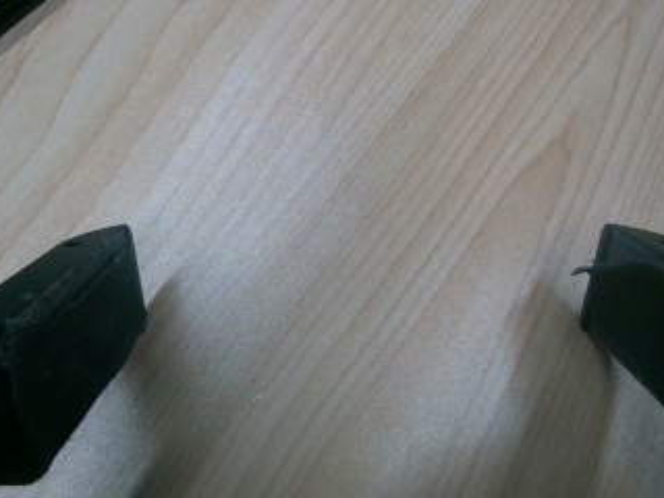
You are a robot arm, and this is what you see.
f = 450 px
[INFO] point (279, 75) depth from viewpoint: 12.5 cm
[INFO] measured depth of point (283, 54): 12.7 cm
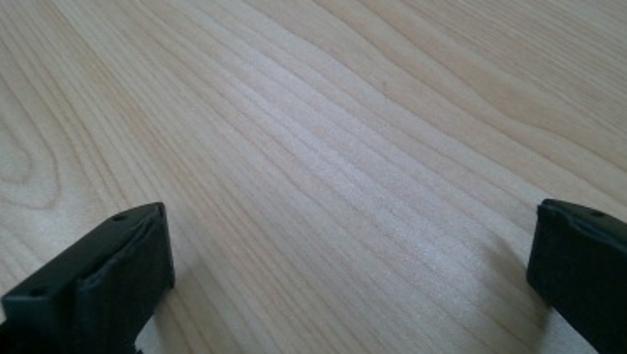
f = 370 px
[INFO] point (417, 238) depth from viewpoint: 10.0 cm
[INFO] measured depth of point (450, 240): 10.0 cm
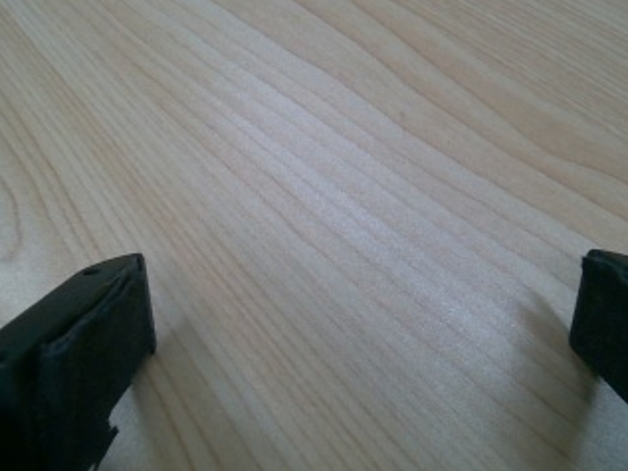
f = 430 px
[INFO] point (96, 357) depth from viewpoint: 6.3 cm
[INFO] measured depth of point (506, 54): 13.6 cm
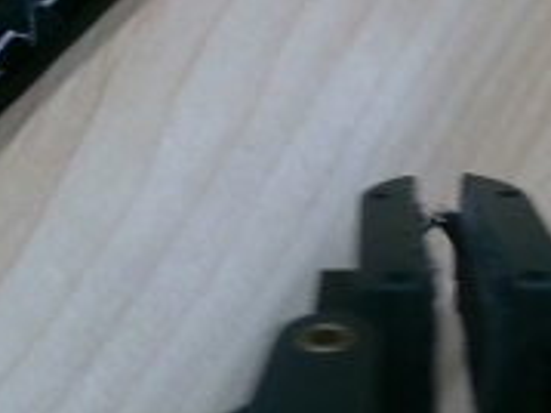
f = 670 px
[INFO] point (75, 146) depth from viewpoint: 15.2 cm
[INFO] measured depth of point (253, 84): 15.0 cm
